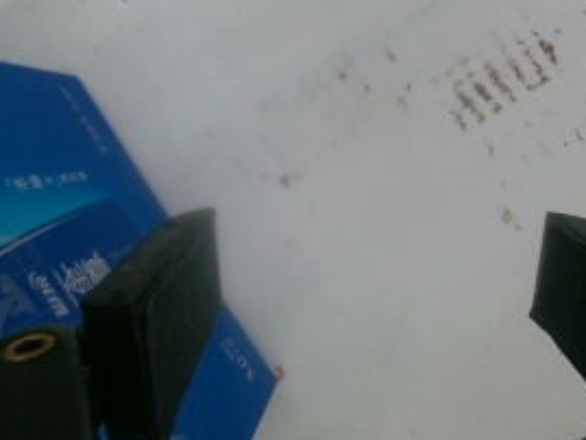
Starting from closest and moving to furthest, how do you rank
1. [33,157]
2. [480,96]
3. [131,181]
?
1. [33,157]
2. [480,96]
3. [131,181]

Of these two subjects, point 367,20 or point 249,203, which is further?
point 249,203

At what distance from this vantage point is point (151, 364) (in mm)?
72

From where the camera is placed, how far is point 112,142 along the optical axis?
1.025ft

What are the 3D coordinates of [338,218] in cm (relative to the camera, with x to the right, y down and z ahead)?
(3.1, -0.1, 30.9)

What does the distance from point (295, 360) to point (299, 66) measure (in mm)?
198

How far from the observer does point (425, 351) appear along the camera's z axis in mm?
316

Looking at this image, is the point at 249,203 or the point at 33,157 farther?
the point at 249,203

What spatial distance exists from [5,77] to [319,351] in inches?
9.67

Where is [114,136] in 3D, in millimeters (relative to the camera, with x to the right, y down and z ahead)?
(-117, -55, 319)

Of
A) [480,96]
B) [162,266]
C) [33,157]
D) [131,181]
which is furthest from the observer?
[131,181]

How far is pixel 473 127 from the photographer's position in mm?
285

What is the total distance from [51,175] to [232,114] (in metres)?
0.114

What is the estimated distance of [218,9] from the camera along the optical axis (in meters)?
0.298

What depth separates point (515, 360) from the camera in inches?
12.11

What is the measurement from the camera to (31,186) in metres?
0.225

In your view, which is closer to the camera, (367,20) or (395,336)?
(367,20)

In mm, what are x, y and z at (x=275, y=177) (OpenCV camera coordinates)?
(-11, -28, 311)

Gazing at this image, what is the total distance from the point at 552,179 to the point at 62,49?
0.328m

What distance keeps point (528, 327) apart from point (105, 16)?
1.124ft

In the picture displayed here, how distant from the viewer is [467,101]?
28.3cm

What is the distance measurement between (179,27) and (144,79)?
0.134 ft

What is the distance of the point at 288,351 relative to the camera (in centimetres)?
33.2
